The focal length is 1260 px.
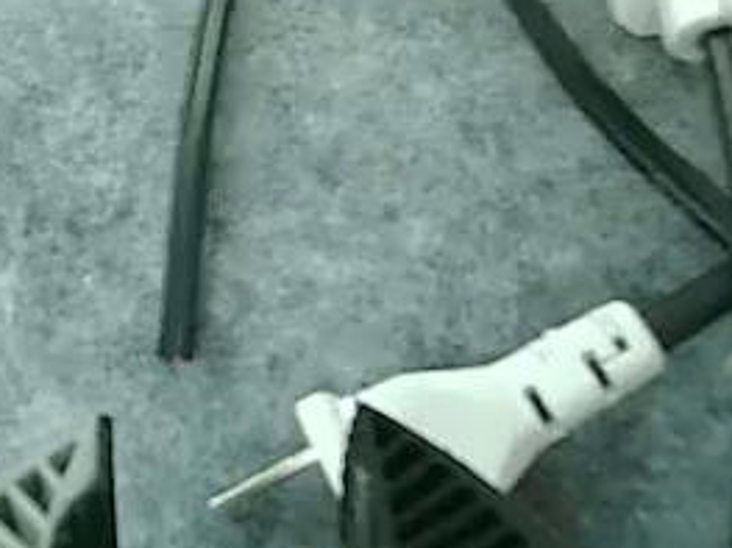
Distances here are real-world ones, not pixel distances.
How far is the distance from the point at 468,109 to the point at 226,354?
3.9 centimetres

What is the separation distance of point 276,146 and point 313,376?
0.03 metres

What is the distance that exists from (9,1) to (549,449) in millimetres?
80

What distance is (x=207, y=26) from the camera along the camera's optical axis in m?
0.14

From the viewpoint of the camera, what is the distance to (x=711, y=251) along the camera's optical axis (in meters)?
0.14

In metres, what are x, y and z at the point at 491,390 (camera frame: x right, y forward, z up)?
(0.012, 0.129, -0.012)

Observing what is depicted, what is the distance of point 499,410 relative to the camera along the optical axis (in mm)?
129

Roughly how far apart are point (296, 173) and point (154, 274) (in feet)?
0.07

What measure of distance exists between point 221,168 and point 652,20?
5.1 centimetres

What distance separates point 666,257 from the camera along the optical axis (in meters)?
0.14

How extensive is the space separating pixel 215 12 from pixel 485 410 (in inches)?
2.13

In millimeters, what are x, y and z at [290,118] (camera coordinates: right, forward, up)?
(-9, 145, 18)

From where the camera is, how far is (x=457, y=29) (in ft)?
0.48

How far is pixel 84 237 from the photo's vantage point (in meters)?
0.14

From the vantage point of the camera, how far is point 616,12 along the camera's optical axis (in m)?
0.15

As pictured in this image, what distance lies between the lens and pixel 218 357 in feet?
0.47

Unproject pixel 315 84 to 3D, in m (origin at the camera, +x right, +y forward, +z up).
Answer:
(-0.006, 0.145, 0.022)

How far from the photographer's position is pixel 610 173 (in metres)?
0.15
